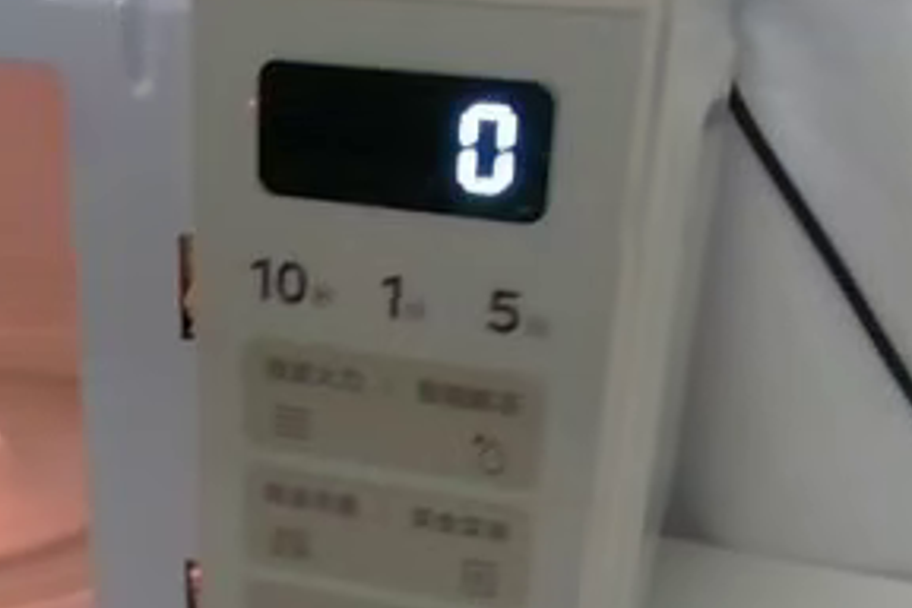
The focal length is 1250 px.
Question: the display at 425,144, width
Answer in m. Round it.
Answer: About 0.02 meters.

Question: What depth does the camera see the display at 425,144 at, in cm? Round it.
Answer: About 21 centimeters.

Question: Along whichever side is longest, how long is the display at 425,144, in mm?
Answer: About 51 millimeters.

